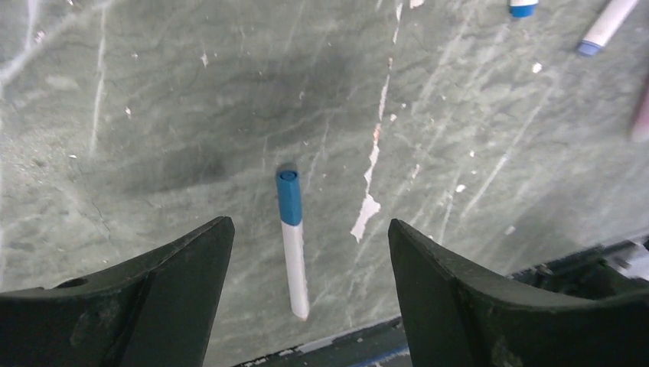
Q1. Which is more close to camera, the surface at (319,180) or the surface at (291,108)?
A) the surface at (291,108)
B) the surface at (319,180)
A1. A

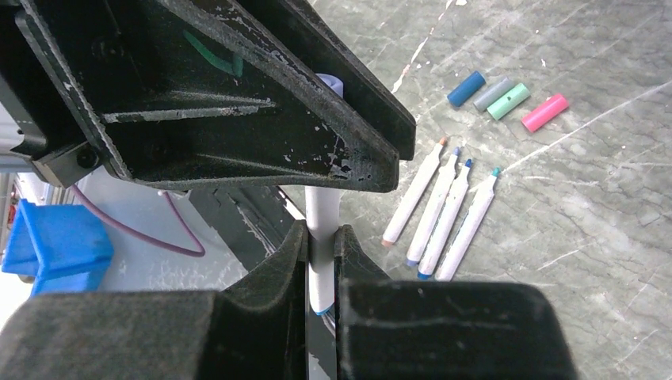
Q2. Which is more close to camera, the surface at (132,203) or the surface at (327,125)?
A) the surface at (132,203)
B) the surface at (327,125)
A2. B

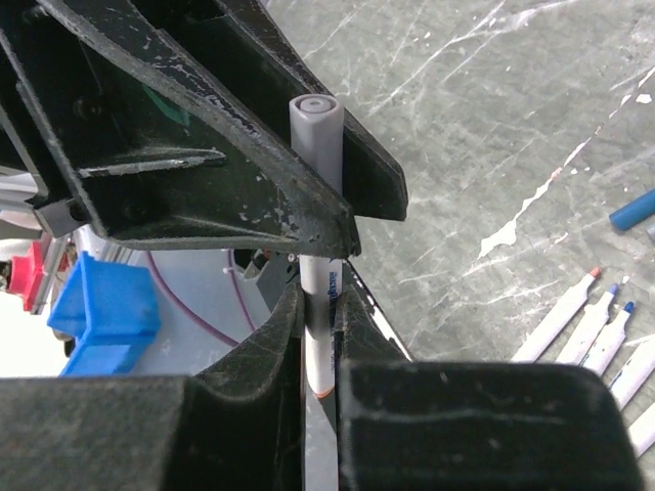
Q3. Which is more close to camera, the surface at (354,204) or the surface at (110,288)?
A) the surface at (110,288)
B) the surface at (354,204)
A3. B

